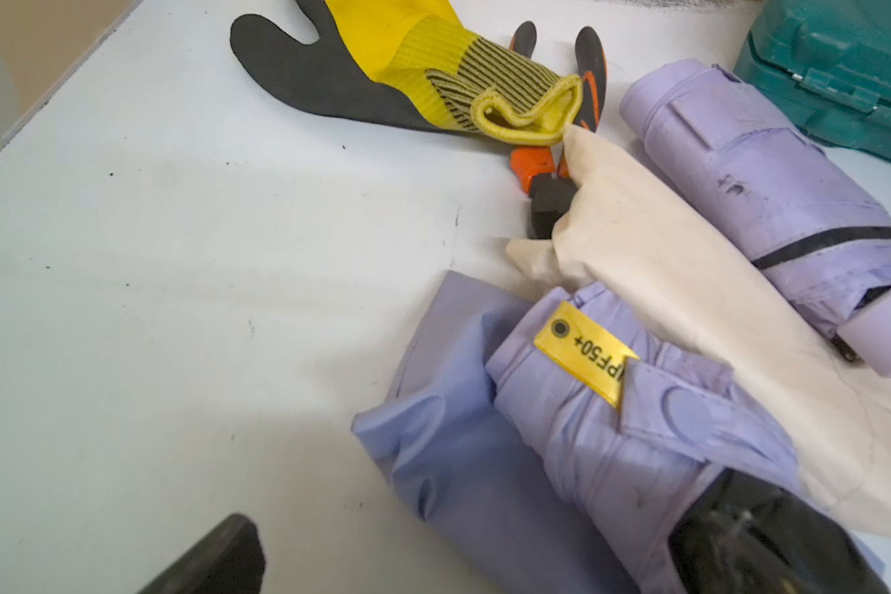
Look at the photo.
After going 1.5 in forward, am I still short of the cream sleeve at (706, 338)?
Options: Yes | No
Yes
Is the fingertip distance to the lilac umbrella at (600, 441) shorter than 0.6 in?
Options: Yes | No
No
Does reaching the cream sleeve at (706, 338) mean moving the hand left or right?
Options: left | right
right
